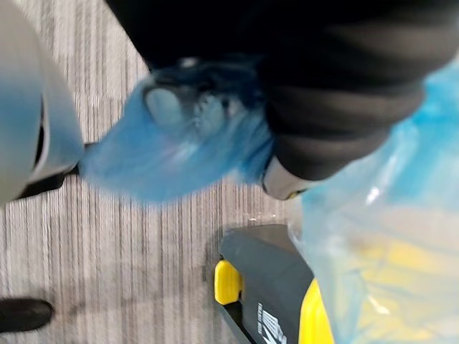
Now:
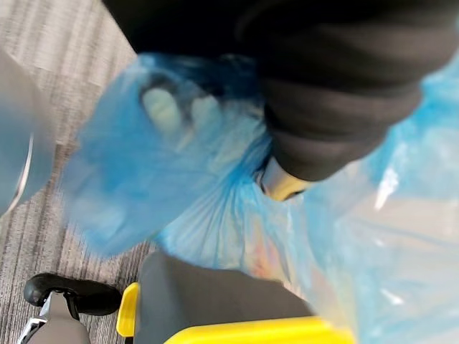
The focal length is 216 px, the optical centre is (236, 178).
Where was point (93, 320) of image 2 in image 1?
[195, 297]
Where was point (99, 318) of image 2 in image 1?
[199, 294]
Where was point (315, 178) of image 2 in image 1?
on the gripper
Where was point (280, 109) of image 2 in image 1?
on the gripper
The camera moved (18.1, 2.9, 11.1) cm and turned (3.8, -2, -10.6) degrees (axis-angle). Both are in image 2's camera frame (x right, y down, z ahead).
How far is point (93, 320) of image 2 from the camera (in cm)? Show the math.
Match in image 1: (195, 297)
Lens distortion: small
Corrected for the turn = (195, 297) rotated by (-3.8, 2, 10.6) degrees = (178, 306)
Shift in x = 178 - 93 = 85 px
Pixels from centre = 178 - 236 = -58 px
Depth = (focal length * move right - pixels from centre * move ahead) / shift = (216 * 18.1 - (-58) * 11.1) / 85 = (3909.6 - (-643.8)) / 85 = 4553.4 / 85 = 53.6 cm
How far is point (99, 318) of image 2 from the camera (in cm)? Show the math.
Match in image 1: (199, 294)
Lens distortion: small
Corrected for the turn = (199, 294) rotated by (-3.8, 2, 10.6) degrees = (183, 304)
Shift in x = 183 - 99 = 84 px
Pixels from centre = 183 - 236 = -53 px
Depth = (focal length * move right - pixels from centre * move ahead) / shift = (216 * 18.1 - (-53) * 11.1) / 84 = (3909.6 - (-588.3)) / 84 = 4497.9 / 84 = 53.5 cm
